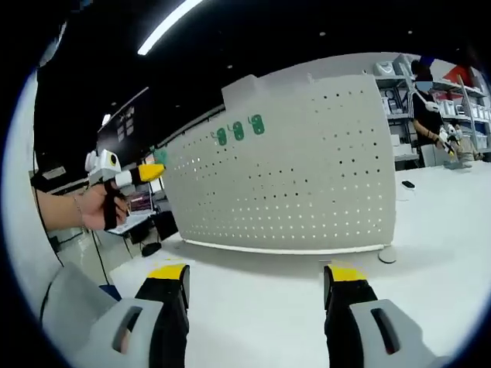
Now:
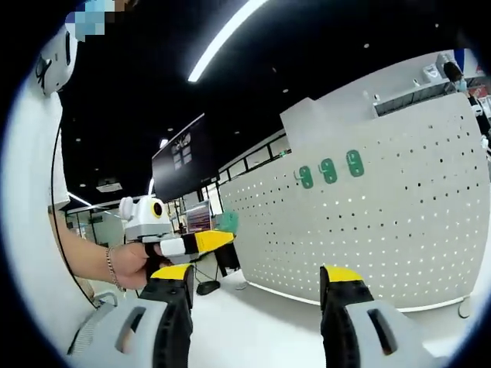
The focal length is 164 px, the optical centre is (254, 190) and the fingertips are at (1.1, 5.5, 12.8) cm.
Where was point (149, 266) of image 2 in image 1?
[106, 204]
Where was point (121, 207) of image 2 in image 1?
[87, 161]
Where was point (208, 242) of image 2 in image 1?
[147, 172]
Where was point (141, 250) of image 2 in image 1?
[101, 189]
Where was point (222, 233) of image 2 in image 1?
[157, 165]
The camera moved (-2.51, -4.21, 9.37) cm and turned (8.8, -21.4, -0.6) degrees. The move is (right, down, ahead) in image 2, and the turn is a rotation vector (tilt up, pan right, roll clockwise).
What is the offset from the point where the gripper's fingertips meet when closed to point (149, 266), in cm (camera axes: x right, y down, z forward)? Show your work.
Same point in image 1: (106, 204)
Lens distortion: too large to triangulate
Depth: about 20.2 cm
Right of the camera: about -16.6 cm
Down from the camera: about 12.2 cm
From the fingertips = (right, down, depth) - fingertips = (-16.6, 12.2, 20.2) - (1.1, 5.5, 12.8) = (-17.7, 6.7, 7.4) cm
If I closed now, would that point be between the fingertips? no
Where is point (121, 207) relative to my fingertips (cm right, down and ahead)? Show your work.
Same point in image 1: (87, 161)
Lens distortion: too large to triangulate
Depth: about 19.9 cm
Right of the camera: about -21.4 cm
Down from the camera: about 2.7 cm
From the fingertips = (right, down, depth) - fingertips = (-21.4, 2.7, 19.9) - (1.1, 5.5, 12.8) = (-22.5, -2.8, 7.1) cm
If I closed now, would that point be between the fingertips? no
